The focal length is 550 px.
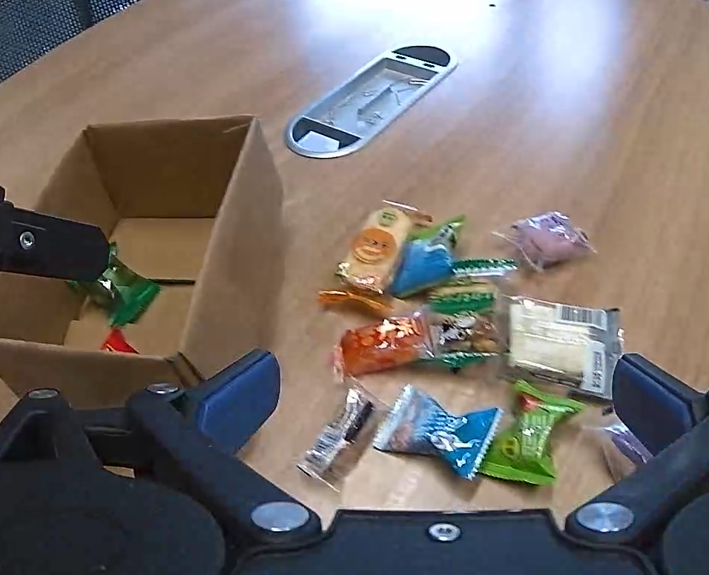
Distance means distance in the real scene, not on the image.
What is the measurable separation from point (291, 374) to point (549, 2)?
675 millimetres

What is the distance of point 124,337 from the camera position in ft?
1.215

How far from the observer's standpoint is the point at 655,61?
1.916 ft

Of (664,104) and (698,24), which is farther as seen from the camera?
(698,24)

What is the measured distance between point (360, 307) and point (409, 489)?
137 millimetres

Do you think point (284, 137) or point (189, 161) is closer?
point (189, 161)

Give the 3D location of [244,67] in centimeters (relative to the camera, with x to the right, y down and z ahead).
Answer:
(-14.3, -26.6, 63.7)

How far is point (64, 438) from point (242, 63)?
0.649 meters

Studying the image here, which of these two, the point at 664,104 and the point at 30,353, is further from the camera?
the point at 664,104

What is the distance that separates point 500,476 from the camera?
11.53 inches

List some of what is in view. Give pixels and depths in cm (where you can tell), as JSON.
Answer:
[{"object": "grey cable hatch", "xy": [369, 103]}, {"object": "open cardboard box", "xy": [236, 240], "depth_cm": 32.7}, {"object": "red bar", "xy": [117, 344]}, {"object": "green snack packet", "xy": [128, 292], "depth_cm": 38.5}]

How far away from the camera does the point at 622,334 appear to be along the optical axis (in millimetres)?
343

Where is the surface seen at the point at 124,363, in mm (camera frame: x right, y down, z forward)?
(-116, 40, 260)

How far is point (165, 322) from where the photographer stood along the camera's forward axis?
0.391 meters

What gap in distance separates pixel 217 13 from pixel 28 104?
322mm

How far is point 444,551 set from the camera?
0.055 meters

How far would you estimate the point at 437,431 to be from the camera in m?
0.296

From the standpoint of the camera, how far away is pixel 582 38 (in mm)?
633
